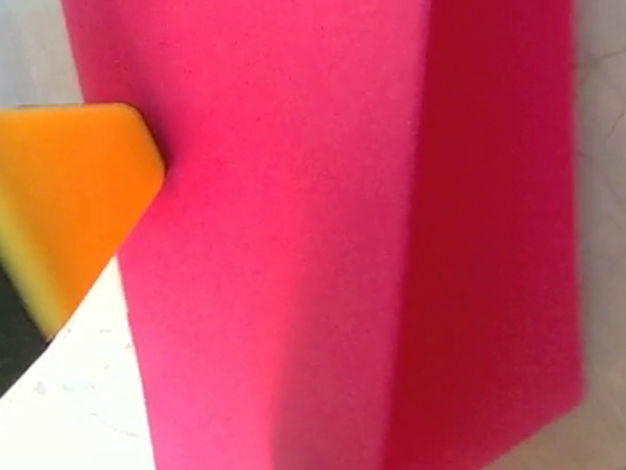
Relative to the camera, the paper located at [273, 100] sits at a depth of 4.0 in.
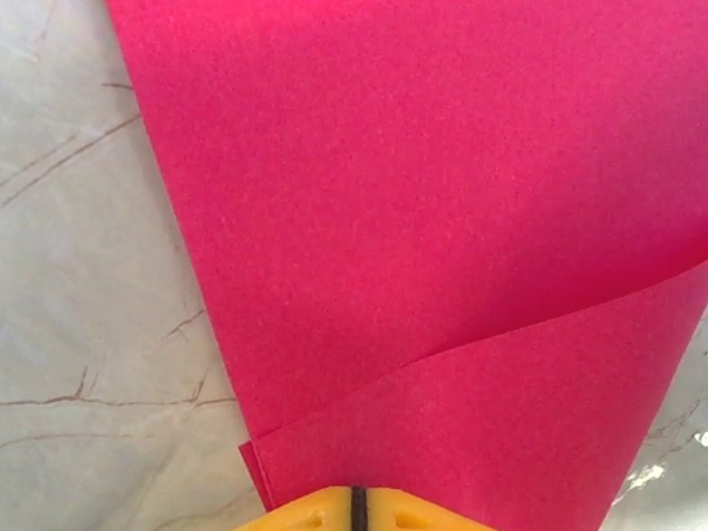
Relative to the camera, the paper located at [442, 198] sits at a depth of 3.5 in.
